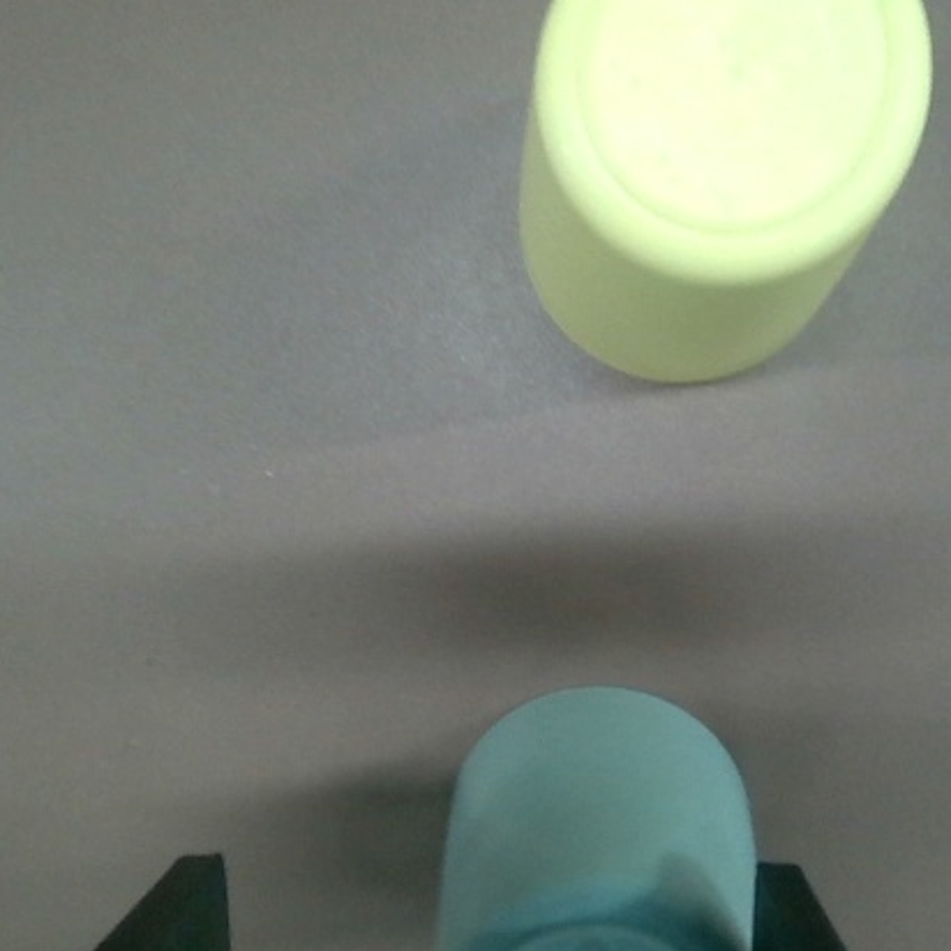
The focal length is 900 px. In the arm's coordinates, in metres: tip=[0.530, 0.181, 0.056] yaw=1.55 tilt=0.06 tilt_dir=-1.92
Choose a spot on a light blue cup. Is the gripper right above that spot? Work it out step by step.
Light blue cup: pixel (601, 859)
Going straight down, the gripper lands at: (498, 882)
Gap right in the image ≈ 0.019 m
Gap up in the image ≈ 0.009 m
Image right, in the arm's axes = (cos(yaw), sin(yaw)) = (cos(1.55), sin(1.55)) = (0.021, 1.000)
Image up, in the arm's axes = (-sin(yaw), cos(yaw)) = (-1.000, 0.021)
Move = gap right × image right + gap up × image up = 0.019 × (0.021, 1.000) + 0.009 × (-1.000, 0.021) = (-0.009, 0.019) m
Goal = tip + move = (0.530, 0.181) + (-0.009, 0.019) = (0.521, 0.200) m
Distance to move = √((-0.009)² + 0.019²) = 0.021 m
Lined up (within 0.02 m)? 0.021 ≥ 0.02, so no
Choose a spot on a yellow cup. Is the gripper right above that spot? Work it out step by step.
Yellow cup: pixel (723, 144)
Going straight down, the gripper lands at: (498, 882)
Gap right in the image ≈ 0.038 m
Gap up in the image ≈ 0.120 m
Image right, in the arm's axes = (cos(yaw), sin(yaw)) = (cos(1.55), sin(1.55)) = (0.021, 1.000)
Image up, in the arm's axes = (-sin(yaw), cos(yaw)) = (-1.000, 0.021)
Move = gap right × image right + gap up × image up = 0.038 × (0.021, 1.000) + 0.120 × (-1.000, 0.021) = (-0.119, 0.041) m
Goal = tip + move = (0.530, 0.181) + (-0.119, 0.041) = (0.411, 0.222) m
Distance to move = √((-0.119)² + 0.041²) = 0.126 m
Lined up (within 0.02 m)? 0.126 ≥ 0.02, so no
